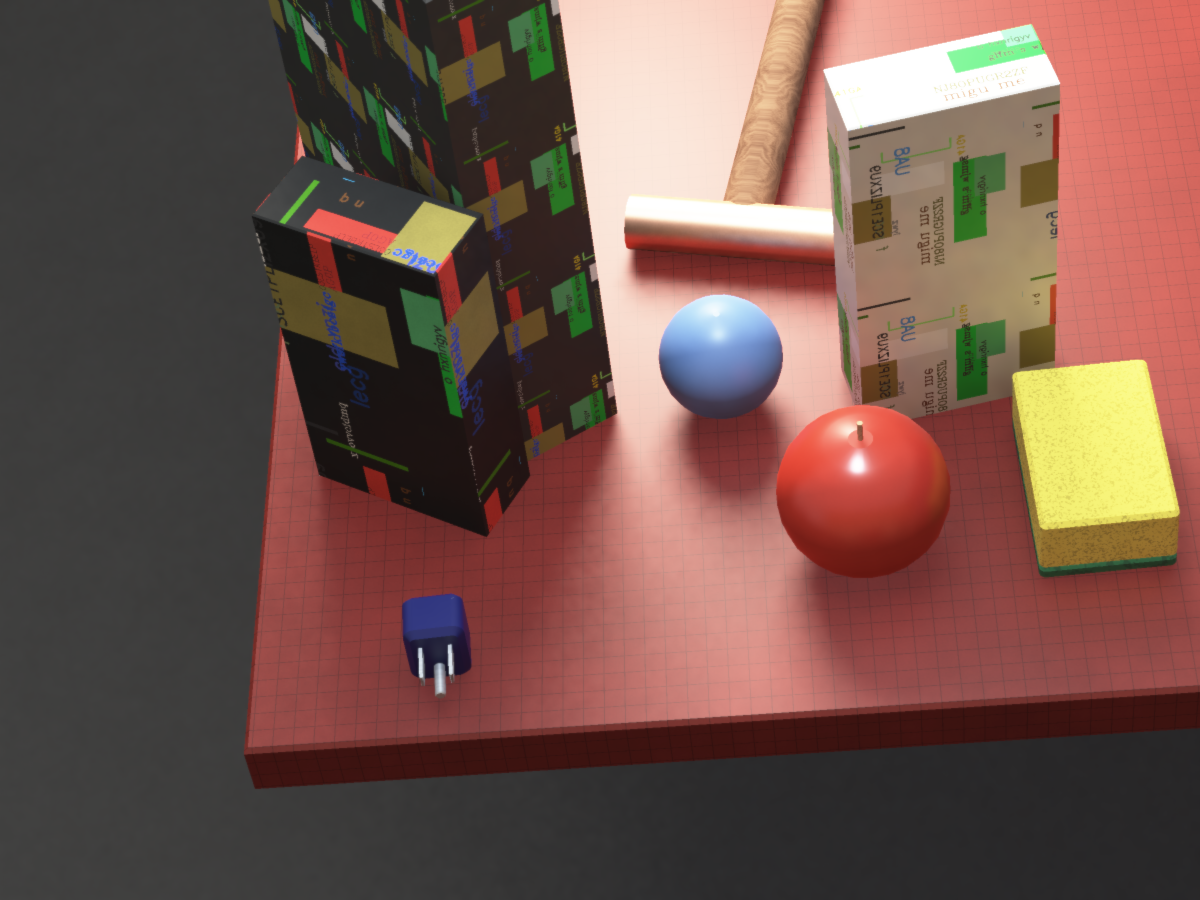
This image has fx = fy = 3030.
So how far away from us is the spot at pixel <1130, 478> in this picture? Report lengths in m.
1.30
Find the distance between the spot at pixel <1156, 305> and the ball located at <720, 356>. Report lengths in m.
0.22
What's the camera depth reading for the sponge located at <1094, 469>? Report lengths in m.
1.31
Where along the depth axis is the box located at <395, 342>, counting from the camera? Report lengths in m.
1.29
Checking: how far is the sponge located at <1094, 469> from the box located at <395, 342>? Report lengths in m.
0.31
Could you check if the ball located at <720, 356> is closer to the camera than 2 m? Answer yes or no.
Yes
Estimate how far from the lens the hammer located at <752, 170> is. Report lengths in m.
1.47
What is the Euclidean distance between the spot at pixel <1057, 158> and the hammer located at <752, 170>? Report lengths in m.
0.22
